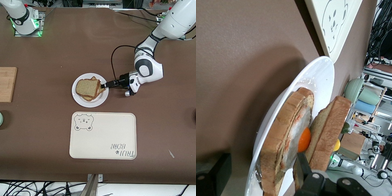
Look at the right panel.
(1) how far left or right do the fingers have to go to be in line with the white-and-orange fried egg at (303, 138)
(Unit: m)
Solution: I need to move sideways to line up with the white-and-orange fried egg at (303, 138), and the move is 0.048 m to the right.
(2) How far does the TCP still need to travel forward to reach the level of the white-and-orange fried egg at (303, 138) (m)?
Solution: The remaining forward travel before the fingers are even with the white-and-orange fried egg at (303, 138) is 0.034 m.
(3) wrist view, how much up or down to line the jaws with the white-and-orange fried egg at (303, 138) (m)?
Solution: In the gripper frame, the vertical correction needed to align with the white-and-orange fried egg at (303, 138) is 0.011 m up.
